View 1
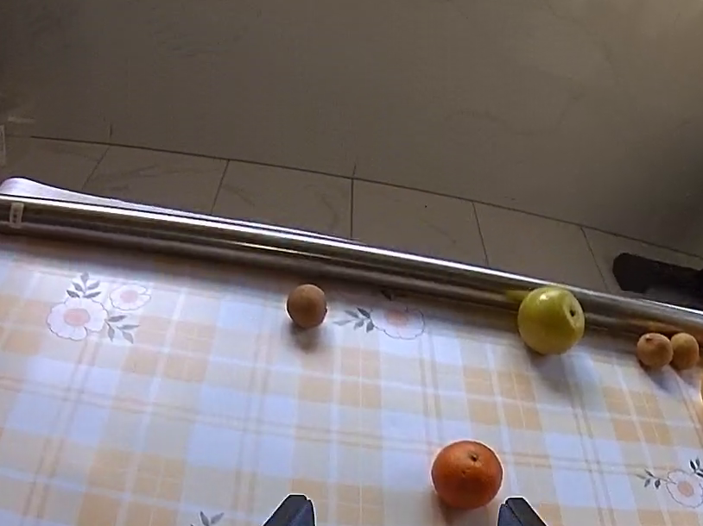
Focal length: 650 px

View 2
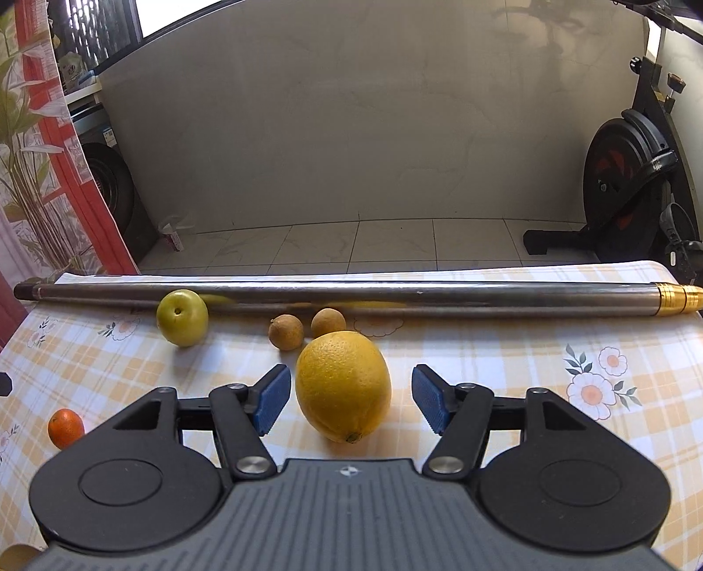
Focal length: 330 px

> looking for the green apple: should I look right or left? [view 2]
left
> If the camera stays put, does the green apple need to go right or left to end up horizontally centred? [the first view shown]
left
